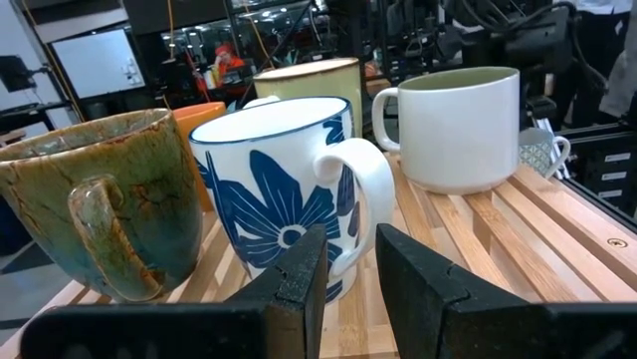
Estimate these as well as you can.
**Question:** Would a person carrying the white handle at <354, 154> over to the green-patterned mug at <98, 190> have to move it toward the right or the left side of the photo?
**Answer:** left

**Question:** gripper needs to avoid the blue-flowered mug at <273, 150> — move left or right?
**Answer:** right

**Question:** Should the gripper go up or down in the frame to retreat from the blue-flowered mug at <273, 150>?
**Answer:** down

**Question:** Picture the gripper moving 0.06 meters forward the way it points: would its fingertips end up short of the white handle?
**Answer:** no

